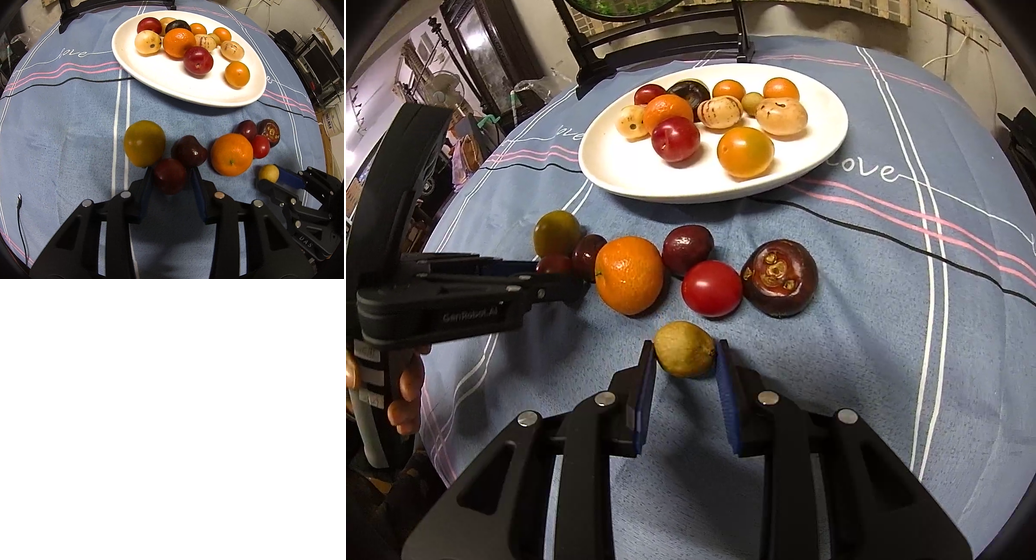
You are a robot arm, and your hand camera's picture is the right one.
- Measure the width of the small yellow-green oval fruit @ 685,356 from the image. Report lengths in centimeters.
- 2.6 centimeters
